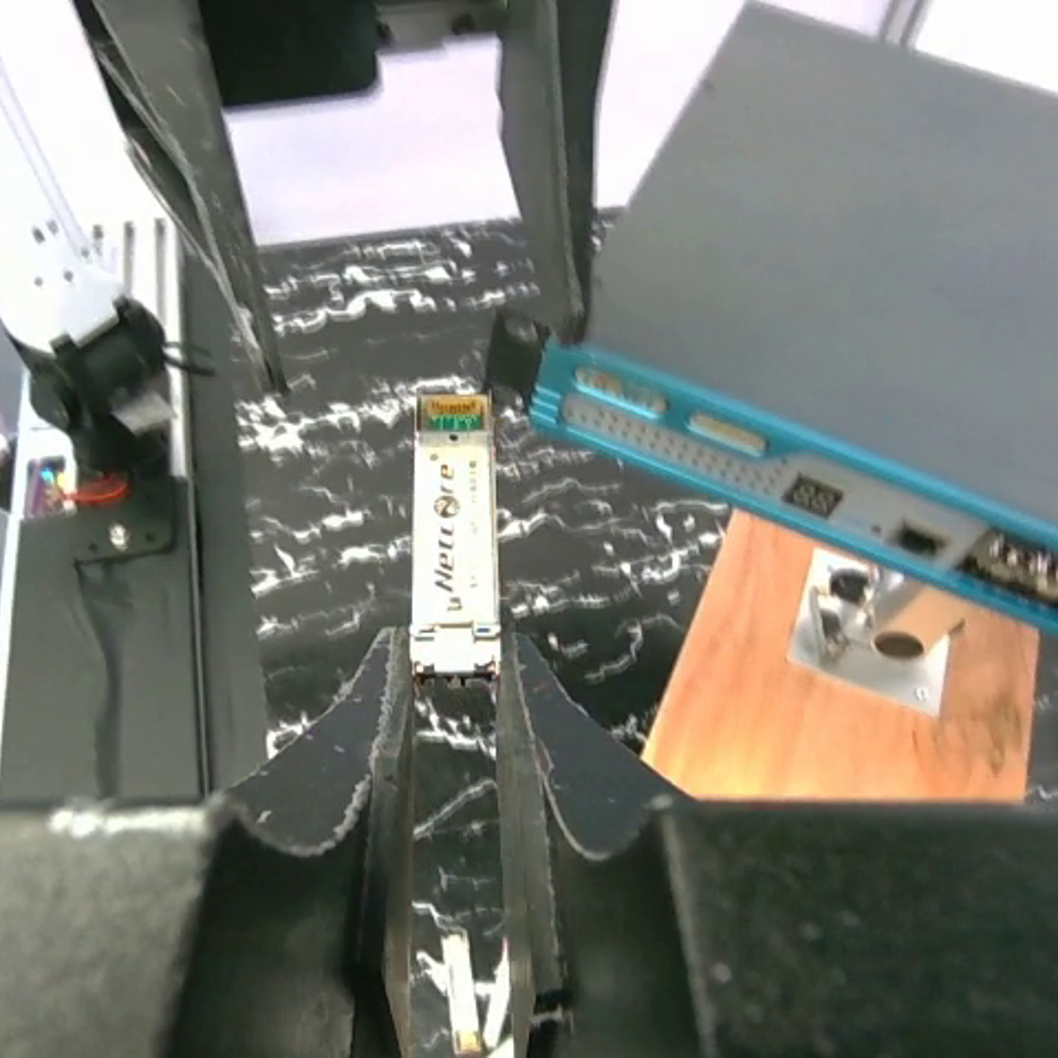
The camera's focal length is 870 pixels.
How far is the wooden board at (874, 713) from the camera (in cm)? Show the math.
True size ≈ 22.0 cm
Edges: (687, 642), (1025, 771)
Size in the image = sqrt((1025 - 687)^2 + (771 - 642)^2) = 362 px
Distance = focal length * true size / size in the image = 870 * 22.0 / 362 = 52.9 cm
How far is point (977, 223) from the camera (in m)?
0.339
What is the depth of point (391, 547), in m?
0.633
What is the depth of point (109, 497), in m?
0.639
